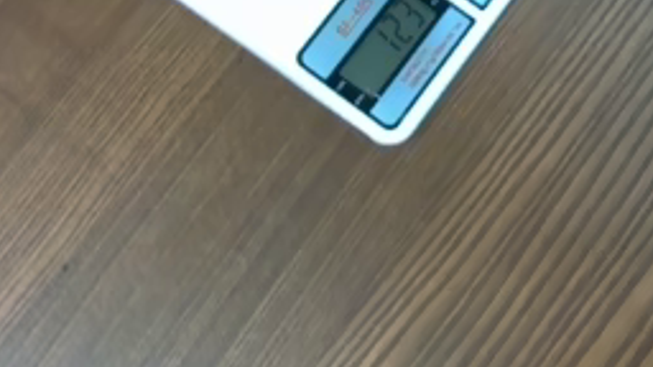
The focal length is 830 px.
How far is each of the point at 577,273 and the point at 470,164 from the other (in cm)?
7.2

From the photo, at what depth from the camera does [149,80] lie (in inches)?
16.03

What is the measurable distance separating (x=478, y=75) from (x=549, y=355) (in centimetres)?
13.8

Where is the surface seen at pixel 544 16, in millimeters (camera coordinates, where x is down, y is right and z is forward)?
(-83, 108, 398)

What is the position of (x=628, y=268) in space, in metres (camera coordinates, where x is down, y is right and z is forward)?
(0.041, 0.143, 0.376)

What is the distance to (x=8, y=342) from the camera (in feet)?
1.286

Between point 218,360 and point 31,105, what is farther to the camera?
point 31,105

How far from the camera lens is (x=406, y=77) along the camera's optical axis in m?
0.380

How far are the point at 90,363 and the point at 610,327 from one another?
235mm

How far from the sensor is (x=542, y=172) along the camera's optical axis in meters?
0.386

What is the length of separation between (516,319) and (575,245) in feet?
0.147

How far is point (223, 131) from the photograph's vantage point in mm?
400

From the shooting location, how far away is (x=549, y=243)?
380mm

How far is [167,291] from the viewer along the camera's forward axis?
0.390m

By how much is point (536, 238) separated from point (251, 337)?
139 mm

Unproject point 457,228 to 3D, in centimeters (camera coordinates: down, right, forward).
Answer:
(2.1, 6.3, 38.5)

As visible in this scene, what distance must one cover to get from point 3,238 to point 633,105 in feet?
0.981

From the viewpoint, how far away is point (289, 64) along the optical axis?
1.248 feet

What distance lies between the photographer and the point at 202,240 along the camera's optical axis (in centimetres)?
39.3
